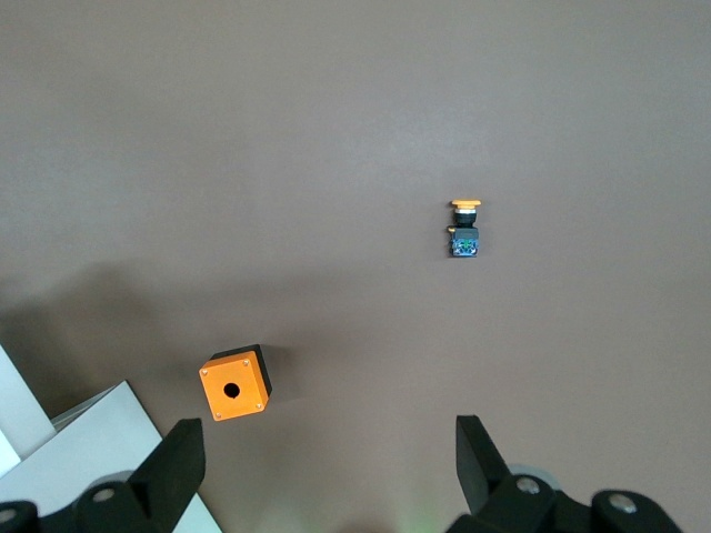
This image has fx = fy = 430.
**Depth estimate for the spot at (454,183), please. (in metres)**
0.602 metres.

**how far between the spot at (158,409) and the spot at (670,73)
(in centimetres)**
87.4 centimetres.

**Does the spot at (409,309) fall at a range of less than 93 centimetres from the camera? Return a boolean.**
True

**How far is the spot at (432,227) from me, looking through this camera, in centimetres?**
61.2 centimetres.

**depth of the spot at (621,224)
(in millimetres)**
611 millimetres.

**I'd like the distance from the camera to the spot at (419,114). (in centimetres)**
58.6 centimetres.

